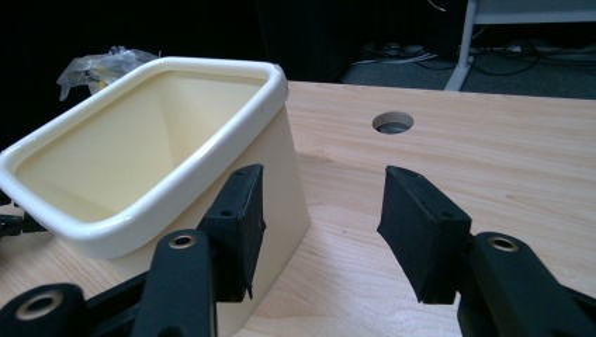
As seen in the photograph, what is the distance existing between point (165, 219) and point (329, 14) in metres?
1.651

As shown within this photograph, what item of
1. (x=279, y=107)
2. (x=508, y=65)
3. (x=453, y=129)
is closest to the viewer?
(x=279, y=107)

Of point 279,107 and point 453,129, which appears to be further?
point 453,129

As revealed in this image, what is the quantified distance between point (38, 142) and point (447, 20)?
1.936 m

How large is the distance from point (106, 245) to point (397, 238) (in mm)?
121

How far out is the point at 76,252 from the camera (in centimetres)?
33.3

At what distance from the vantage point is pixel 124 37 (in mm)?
1157

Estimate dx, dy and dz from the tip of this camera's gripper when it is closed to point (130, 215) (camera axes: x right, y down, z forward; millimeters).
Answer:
(-82, 14, 20)

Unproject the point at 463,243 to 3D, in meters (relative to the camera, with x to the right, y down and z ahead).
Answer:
(0.038, 0.017, 0.070)

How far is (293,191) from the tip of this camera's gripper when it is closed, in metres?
0.138

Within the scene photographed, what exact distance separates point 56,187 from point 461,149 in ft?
1.216

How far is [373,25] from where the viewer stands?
2025mm

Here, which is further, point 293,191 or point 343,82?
point 343,82

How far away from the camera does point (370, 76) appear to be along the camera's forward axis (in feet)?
5.953

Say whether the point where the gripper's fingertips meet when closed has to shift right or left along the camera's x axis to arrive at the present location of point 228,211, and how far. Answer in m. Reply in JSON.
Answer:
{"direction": "left", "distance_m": 0.025}

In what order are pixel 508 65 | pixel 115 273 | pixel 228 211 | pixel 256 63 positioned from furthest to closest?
pixel 508 65 → pixel 115 273 → pixel 256 63 → pixel 228 211

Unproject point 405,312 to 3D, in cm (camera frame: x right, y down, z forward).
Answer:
(7.7, 10.3, 21.6)

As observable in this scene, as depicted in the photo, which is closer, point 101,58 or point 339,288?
point 339,288

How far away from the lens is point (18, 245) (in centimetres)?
36.4

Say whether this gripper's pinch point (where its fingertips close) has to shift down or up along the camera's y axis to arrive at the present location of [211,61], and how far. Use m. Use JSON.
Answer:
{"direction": "up", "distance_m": 0.093}

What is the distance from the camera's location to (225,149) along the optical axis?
0.537ft

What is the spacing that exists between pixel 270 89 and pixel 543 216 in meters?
0.241

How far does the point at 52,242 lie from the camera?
35.5 centimetres

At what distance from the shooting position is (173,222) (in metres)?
0.153

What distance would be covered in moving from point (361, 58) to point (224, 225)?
212.0 cm

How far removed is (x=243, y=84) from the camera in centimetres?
24.2

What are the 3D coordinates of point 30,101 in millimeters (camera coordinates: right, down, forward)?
(-824, -205, 935)
